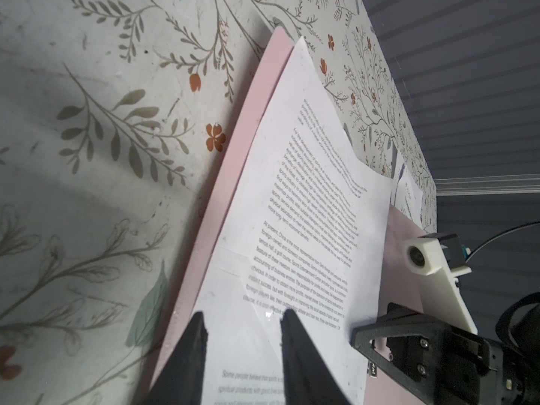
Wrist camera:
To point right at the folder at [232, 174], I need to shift 0.00m left and 0.02m up.
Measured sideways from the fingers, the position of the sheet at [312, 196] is 0.06m right.
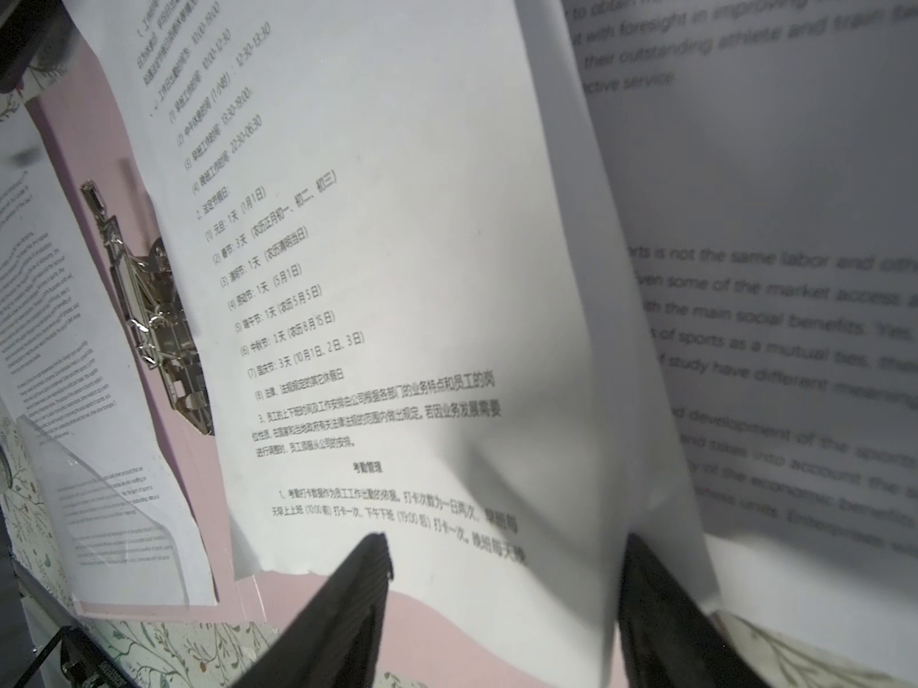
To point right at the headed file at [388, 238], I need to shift 0.03m left and 0.06m up.
